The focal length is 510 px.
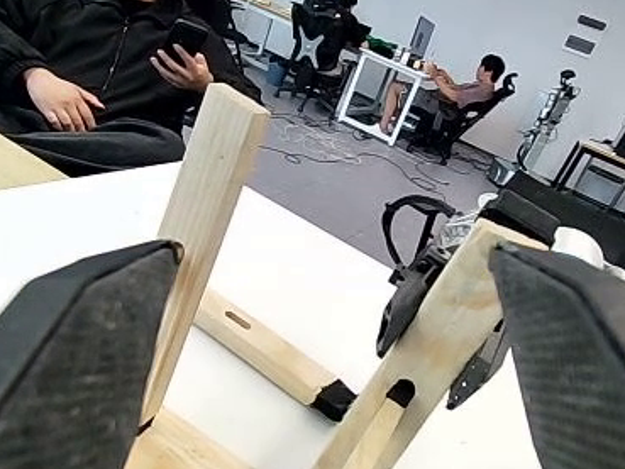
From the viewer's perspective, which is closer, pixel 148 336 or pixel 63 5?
pixel 148 336

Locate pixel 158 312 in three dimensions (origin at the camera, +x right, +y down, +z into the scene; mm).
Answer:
(-27, 14, 91)

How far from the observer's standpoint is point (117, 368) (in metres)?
0.077

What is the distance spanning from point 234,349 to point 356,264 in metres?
0.282

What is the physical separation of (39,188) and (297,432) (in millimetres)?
384

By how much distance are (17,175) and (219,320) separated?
1.071ft

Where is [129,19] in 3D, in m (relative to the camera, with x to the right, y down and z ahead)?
(-0.410, -0.483, 1.136)

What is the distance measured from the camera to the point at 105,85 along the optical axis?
43.89 inches

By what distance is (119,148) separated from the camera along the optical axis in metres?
0.920

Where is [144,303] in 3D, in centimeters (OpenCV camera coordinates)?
(-2.7, 1.1, 8.5)

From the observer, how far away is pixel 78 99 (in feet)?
3.229

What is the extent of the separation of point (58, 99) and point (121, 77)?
18.7cm

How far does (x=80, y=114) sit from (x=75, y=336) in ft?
3.398

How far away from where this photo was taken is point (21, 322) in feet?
0.210

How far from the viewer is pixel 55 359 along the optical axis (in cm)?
6.2

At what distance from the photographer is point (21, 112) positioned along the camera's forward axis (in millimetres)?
1022

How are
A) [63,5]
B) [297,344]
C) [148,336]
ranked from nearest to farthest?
[148,336] < [297,344] < [63,5]

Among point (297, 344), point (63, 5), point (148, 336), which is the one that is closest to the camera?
point (148, 336)

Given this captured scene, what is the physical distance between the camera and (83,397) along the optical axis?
68mm

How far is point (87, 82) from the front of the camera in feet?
3.624

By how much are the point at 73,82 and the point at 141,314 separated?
1177 millimetres
